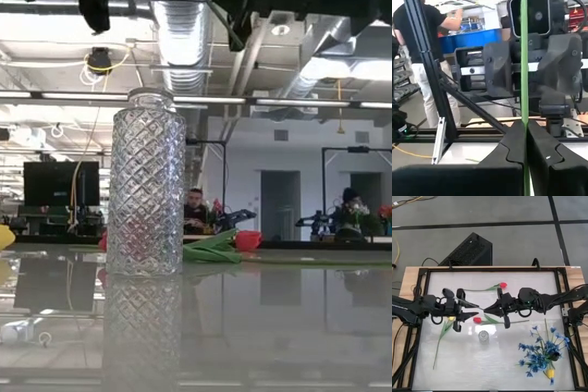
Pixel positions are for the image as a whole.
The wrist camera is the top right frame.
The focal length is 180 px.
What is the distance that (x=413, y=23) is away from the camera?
1.687 feet

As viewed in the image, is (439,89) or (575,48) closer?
(575,48)

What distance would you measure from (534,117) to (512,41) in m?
0.53

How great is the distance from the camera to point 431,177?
0.04 metres

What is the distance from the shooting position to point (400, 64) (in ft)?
12.98

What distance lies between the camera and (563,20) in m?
0.19

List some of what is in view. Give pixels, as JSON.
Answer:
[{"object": "thin green stem", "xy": [524, 81]}, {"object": "person", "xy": [413, 33]}]

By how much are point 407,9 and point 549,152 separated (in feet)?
1.85

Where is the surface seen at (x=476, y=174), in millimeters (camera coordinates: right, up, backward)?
(-3, -15, -34)

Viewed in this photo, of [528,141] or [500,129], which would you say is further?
[500,129]

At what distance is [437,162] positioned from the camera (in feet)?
1.85

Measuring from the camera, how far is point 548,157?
6.2cm

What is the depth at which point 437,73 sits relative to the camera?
0.56 meters

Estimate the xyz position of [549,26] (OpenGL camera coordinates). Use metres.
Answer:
(0.067, 0.080, -0.190)

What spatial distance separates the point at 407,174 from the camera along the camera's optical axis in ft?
0.12

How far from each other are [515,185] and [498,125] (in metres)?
0.55

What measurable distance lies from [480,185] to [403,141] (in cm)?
76.9

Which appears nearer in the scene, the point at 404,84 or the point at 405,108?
the point at 405,108
